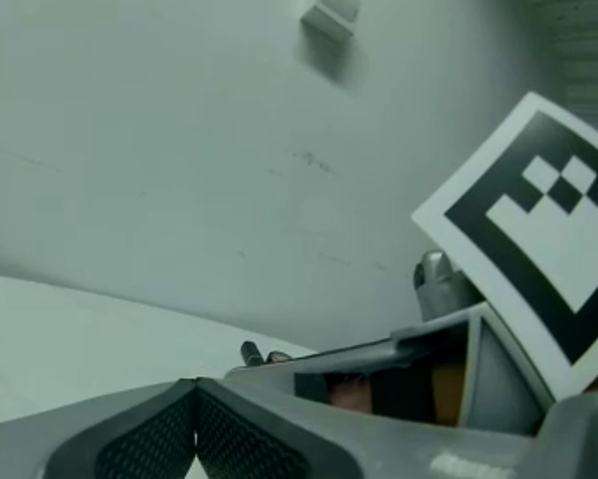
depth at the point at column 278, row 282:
49.5 cm
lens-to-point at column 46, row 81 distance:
22.2 cm
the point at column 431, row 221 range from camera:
8.1 cm
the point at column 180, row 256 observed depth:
38.4 cm
